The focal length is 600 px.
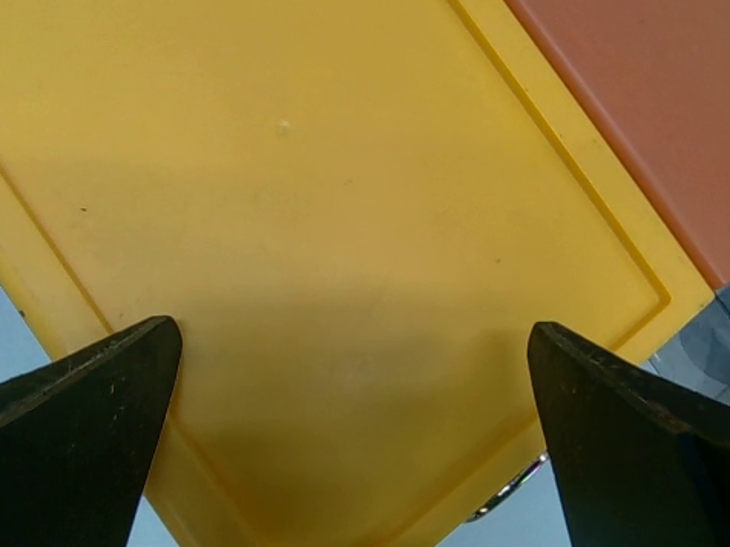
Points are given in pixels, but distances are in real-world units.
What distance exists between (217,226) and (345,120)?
0.05 metres

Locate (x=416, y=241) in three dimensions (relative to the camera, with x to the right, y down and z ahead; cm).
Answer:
(1.4, -0.9, 16.8)

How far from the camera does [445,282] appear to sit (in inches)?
6.59

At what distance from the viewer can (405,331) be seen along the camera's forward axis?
0.16 m

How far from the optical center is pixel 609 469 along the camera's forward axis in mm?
101

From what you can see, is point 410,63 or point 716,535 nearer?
point 716,535

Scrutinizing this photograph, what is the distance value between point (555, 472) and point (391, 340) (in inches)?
2.10

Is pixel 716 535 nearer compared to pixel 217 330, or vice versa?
pixel 716 535

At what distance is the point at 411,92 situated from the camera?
0.17 meters

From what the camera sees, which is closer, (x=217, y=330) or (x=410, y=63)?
(x=217, y=330)

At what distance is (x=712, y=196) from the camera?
0.19 m

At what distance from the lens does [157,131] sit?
0.526 ft

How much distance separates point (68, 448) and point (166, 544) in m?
0.30

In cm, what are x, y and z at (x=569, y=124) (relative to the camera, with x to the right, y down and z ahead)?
(6.2, -4.5, 17.9)

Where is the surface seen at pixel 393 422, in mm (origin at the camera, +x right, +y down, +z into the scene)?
(7, 39, 158)

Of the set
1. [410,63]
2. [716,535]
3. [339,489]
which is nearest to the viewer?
[716,535]

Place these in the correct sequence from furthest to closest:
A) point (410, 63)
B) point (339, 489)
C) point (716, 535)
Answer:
point (410, 63), point (339, 489), point (716, 535)

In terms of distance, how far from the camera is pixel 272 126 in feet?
0.55

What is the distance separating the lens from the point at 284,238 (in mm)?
162

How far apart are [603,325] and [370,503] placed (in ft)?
0.27

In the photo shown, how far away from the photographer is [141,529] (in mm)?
357

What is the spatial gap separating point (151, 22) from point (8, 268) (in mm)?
76

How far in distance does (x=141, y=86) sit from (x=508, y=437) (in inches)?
5.42
